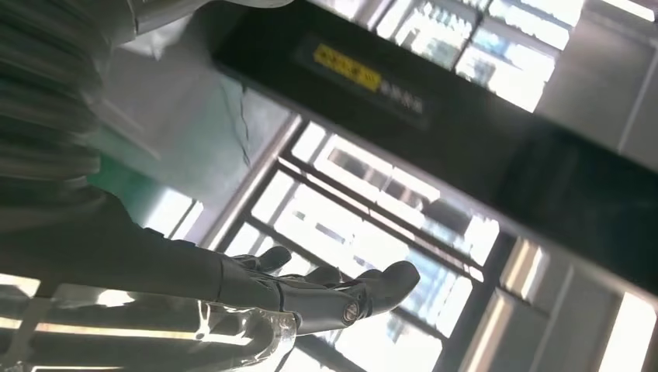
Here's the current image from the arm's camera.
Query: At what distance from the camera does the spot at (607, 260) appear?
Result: 36.7 cm
